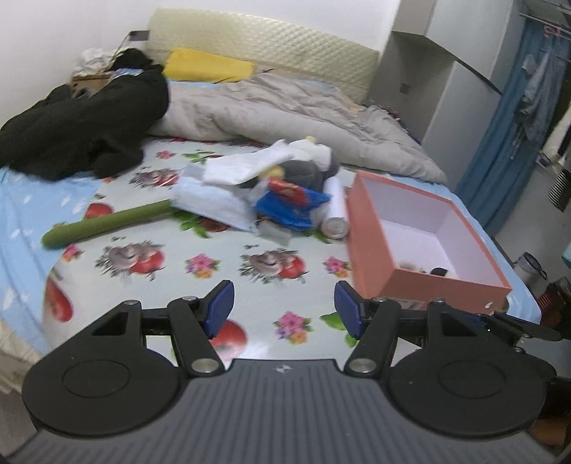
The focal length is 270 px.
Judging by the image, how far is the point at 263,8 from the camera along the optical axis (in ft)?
4.950

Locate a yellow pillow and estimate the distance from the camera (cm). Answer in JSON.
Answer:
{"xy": [207, 66], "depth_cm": 152.5}

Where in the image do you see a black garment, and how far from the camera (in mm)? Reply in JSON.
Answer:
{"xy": [89, 125], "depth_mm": 483}

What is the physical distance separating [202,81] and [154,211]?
1.383m

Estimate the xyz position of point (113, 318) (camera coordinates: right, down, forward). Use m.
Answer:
(-0.059, 0.032, 0.074)

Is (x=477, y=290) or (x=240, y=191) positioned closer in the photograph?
(x=477, y=290)

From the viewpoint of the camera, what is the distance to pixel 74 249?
1.177 feet

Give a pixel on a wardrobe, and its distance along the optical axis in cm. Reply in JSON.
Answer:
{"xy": [446, 71], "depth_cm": 153.9}

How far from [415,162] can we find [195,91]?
1014mm

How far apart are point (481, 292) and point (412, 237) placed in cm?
29.5

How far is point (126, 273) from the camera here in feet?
1.198

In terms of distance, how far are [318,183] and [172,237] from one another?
0.364 metres

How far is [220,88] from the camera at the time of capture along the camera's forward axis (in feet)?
4.072

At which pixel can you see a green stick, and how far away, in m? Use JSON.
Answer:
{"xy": [107, 223], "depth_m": 0.410}

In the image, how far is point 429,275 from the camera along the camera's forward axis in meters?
0.350

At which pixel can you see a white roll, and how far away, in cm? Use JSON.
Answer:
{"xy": [334, 211], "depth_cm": 56.5}

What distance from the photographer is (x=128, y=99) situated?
21.46 inches

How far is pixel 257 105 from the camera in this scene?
94.5 centimetres

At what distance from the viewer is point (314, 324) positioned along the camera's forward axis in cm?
38.7

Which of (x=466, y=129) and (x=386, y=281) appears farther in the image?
(x=466, y=129)

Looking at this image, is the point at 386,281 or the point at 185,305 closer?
the point at 185,305

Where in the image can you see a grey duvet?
(286,107)

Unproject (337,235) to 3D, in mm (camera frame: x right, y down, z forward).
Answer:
(114, 21, 569)
